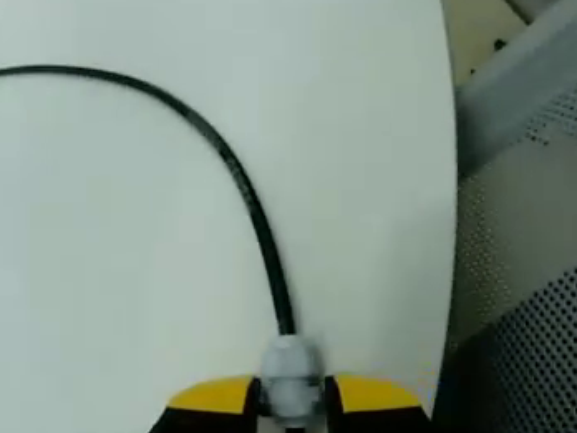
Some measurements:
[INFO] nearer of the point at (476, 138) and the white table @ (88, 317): The white table @ (88, 317).
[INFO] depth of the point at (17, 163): 162 millimetres.
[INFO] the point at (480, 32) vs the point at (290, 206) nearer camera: The point at (290, 206).
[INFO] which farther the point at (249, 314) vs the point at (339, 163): The point at (339, 163).
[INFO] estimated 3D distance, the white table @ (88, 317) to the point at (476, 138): 208 millimetres.
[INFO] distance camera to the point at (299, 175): 148 millimetres.
